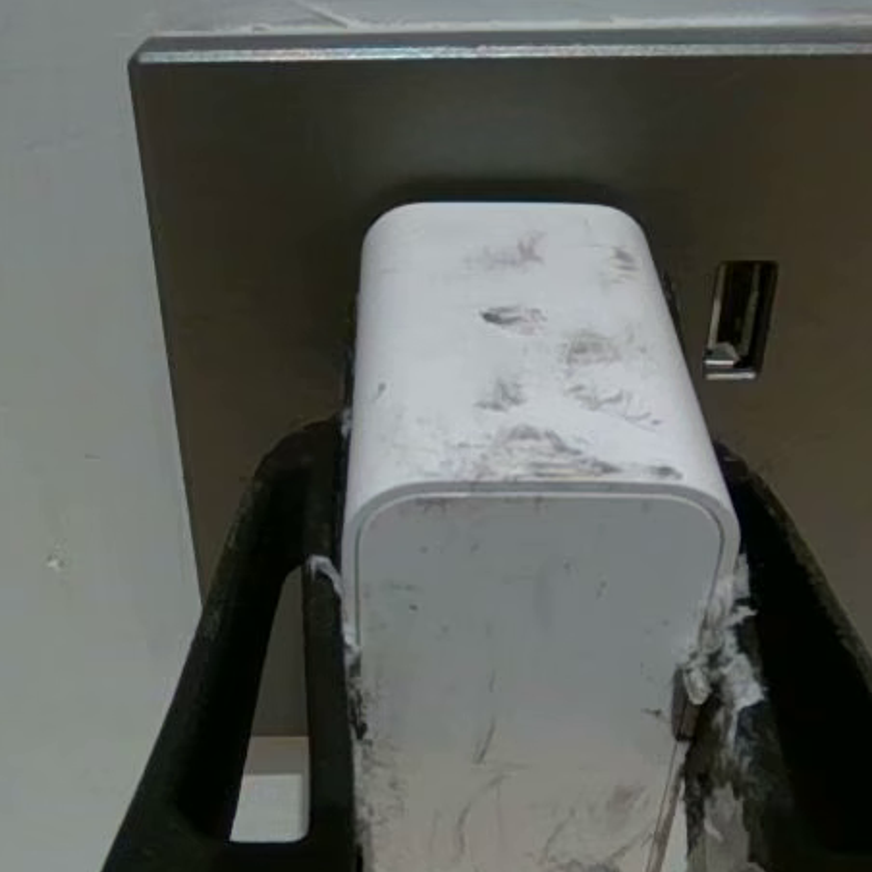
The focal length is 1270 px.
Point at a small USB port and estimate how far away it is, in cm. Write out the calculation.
Pixel: (749, 278)
Opposite edges: (730, 378), (749, 260)
Apparent size = √((749 - 730)² + (378 - 260)²) = 120 px
Actual size ≈ 1.3 cm
Distance from the camera = focal length · actual size / apparent size = 1270 · 1.3 / 120 = 13.8 cm
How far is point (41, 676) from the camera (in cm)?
16.8
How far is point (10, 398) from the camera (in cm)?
14.6
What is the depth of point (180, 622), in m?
0.163
